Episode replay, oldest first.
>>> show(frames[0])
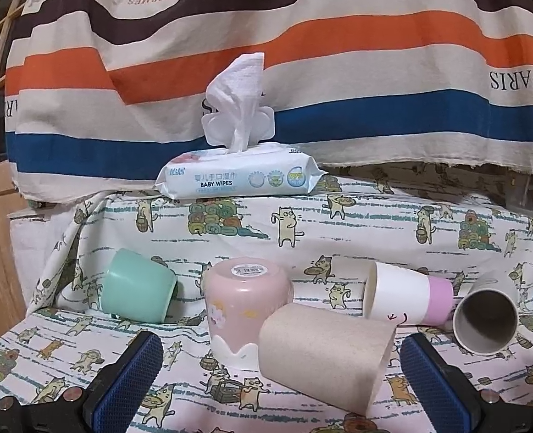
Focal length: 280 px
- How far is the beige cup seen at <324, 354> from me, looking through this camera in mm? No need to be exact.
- roughly 183 mm
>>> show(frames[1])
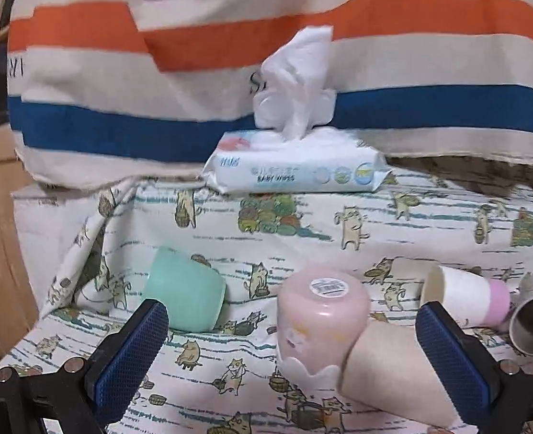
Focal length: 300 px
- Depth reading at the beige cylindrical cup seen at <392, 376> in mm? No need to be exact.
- roughly 183 mm
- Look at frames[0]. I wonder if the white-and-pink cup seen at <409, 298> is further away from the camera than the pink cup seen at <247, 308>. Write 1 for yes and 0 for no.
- 1
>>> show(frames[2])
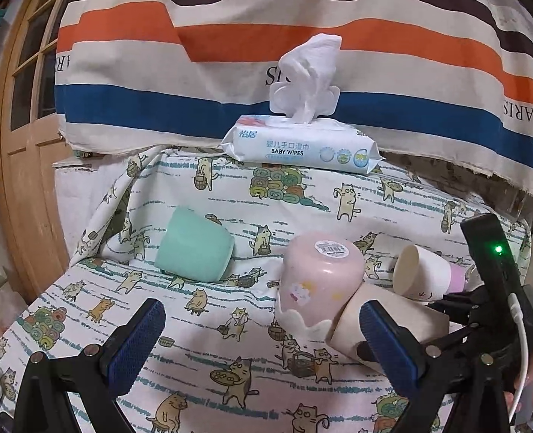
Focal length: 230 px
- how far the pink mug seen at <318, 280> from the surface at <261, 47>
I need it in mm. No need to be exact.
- roughly 325 mm
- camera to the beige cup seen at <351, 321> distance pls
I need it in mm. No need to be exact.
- roughly 176 mm
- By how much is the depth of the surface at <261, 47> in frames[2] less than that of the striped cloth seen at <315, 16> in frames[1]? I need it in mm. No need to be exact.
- 64 mm
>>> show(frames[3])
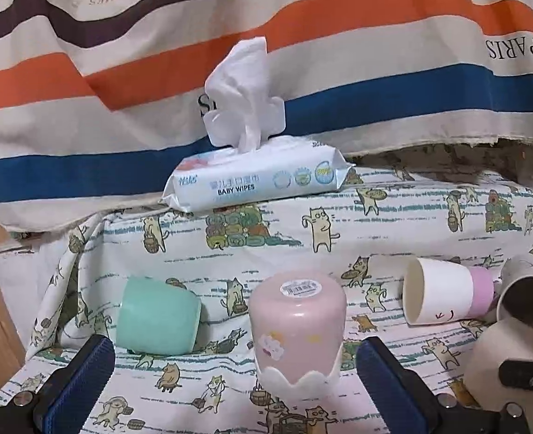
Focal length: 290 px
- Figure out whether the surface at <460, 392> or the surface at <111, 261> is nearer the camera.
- the surface at <460, 392>
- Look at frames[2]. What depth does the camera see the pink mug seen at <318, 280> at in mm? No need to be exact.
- roughly 190 mm
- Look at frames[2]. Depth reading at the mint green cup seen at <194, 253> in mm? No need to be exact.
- roughly 271 mm
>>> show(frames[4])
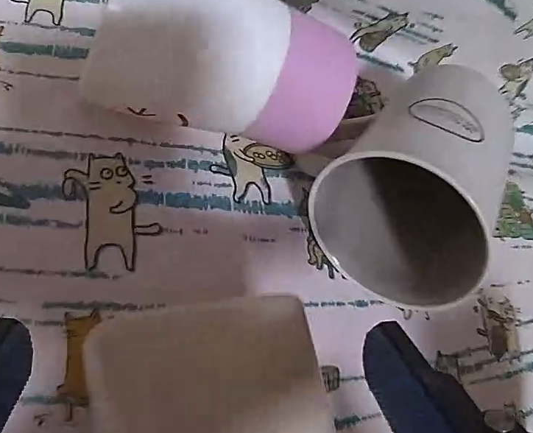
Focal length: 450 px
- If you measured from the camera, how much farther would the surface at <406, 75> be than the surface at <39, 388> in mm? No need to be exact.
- roughly 178 mm
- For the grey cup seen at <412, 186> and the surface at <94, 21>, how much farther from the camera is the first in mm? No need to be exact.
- roughly 40 mm
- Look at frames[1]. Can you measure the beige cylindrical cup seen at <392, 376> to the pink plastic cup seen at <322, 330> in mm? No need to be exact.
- roughly 67 mm
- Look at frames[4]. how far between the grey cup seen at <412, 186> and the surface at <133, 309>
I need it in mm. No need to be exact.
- roughly 167 mm
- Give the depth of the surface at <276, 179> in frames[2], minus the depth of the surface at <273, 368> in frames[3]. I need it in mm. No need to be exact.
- 98 mm
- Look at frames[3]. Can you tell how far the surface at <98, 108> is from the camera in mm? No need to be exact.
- roughly 296 mm
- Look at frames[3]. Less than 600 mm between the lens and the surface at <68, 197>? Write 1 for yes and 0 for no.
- 1
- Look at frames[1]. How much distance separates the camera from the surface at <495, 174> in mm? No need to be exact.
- roughly 449 mm
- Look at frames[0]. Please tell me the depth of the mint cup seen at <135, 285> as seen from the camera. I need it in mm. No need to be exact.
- roughly 319 mm
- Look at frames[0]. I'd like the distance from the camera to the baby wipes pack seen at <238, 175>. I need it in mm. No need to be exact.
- roughly 351 mm
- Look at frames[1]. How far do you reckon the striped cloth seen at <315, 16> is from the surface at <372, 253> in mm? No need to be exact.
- roughly 336 mm
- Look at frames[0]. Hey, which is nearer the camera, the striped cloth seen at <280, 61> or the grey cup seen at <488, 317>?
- the grey cup
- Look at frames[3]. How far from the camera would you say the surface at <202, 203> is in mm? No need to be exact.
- roughly 316 mm
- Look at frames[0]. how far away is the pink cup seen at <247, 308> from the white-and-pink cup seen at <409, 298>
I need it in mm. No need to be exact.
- roughly 191 mm
